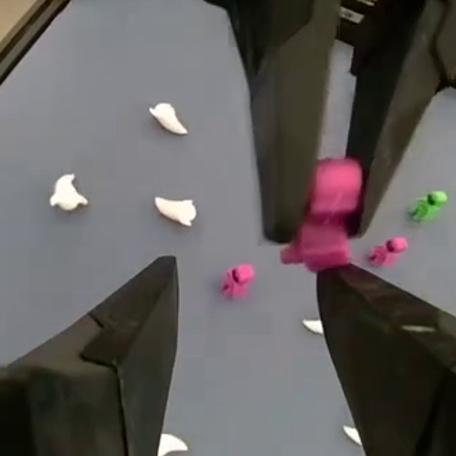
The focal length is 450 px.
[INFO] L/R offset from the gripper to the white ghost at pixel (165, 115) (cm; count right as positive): -4.3
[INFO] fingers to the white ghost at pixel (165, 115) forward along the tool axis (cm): 27.7
